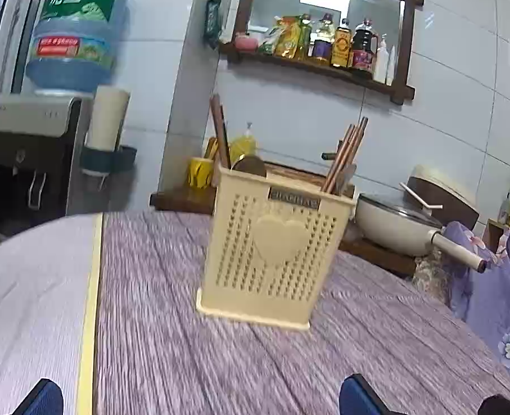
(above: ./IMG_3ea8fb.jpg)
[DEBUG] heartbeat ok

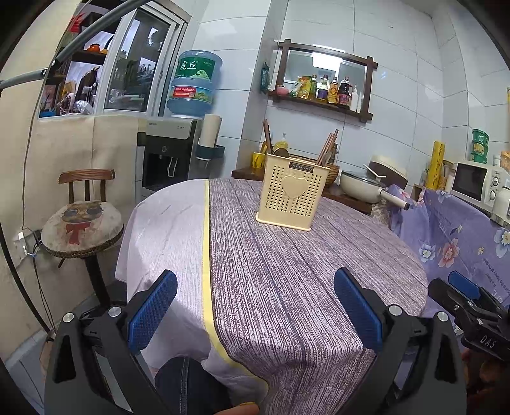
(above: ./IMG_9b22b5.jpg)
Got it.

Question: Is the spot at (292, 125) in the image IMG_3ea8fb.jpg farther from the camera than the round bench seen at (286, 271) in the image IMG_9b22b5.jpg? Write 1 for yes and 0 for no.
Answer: 1

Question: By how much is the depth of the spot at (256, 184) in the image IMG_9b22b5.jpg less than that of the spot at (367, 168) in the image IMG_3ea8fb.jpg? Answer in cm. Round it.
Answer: 54 centimetres

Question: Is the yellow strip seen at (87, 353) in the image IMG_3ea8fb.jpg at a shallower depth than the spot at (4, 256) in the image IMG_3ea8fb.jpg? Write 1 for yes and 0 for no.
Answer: 1

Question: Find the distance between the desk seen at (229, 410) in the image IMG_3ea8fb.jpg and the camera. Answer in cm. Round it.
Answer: 22 centimetres

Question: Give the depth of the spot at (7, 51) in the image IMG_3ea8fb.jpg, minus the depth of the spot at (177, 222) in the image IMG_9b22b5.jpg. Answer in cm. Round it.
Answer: 45 centimetres

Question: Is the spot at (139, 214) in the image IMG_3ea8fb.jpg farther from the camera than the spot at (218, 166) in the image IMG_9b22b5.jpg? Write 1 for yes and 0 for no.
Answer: 0

